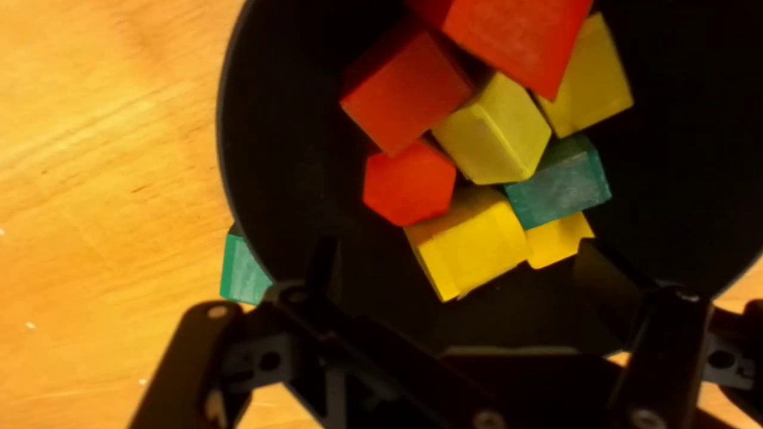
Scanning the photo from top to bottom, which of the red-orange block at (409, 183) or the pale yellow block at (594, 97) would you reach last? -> The red-orange block
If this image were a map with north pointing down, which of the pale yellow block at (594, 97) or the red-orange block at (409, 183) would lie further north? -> The red-orange block
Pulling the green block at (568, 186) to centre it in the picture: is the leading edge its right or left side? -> Left
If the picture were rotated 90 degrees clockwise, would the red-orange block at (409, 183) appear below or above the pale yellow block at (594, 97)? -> Above
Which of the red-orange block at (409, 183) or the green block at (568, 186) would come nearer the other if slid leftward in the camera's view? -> The green block
